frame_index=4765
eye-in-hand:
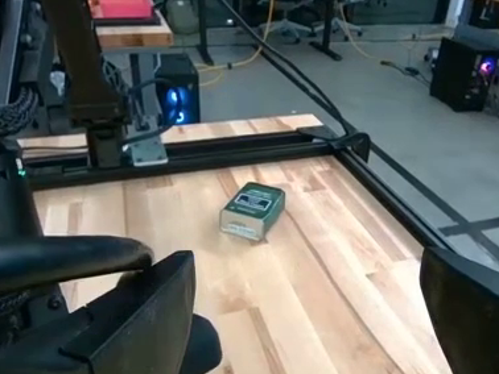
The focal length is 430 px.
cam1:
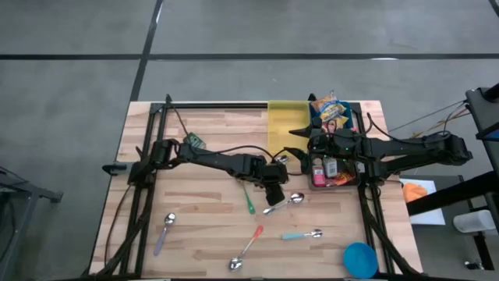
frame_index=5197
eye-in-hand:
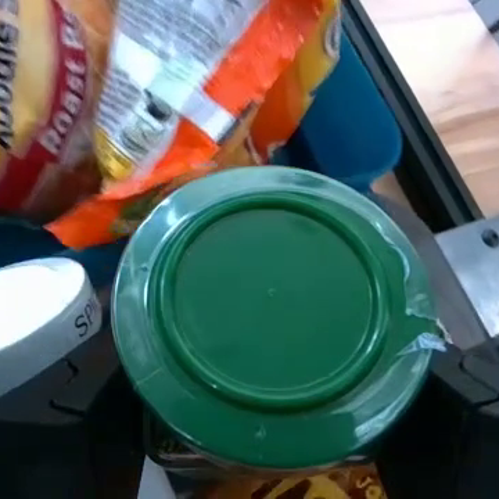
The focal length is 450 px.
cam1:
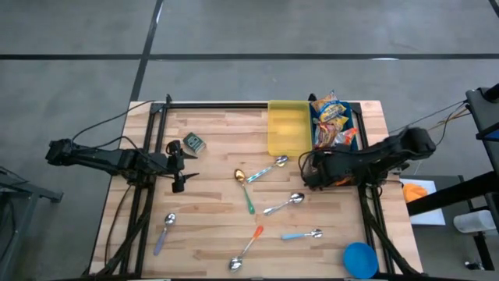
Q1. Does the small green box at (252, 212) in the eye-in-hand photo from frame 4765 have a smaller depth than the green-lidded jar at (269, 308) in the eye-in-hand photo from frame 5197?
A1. no

